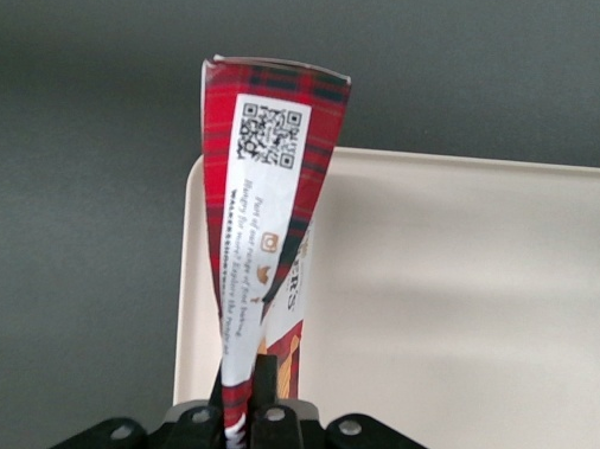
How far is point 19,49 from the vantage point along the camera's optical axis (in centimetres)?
29.6

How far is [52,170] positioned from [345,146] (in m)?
0.197

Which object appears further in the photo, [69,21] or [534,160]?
[534,160]

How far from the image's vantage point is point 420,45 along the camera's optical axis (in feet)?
1.080

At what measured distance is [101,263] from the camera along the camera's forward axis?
0.298 meters

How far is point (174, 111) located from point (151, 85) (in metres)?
0.024

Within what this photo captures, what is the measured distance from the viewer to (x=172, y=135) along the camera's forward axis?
1.006 ft

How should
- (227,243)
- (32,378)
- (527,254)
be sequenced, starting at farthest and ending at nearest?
(527,254)
(32,378)
(227,243)

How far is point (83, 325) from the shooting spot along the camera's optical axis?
0.970 ft

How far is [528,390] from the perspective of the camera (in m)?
0.334

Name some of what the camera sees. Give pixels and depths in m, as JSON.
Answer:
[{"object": "box", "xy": [265, 209], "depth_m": 0.111}]

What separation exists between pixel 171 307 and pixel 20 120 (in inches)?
6.26

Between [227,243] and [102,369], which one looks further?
[102,369]

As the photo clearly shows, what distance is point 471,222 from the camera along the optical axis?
0.330 m

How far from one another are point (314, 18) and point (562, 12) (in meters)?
0.183

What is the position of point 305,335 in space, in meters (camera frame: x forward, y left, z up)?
(0.312, -0.003, -0.076)

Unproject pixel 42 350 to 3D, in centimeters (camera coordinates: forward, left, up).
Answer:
(29.2, 16.9, -8.2)

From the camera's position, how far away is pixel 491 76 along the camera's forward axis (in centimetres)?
33.5
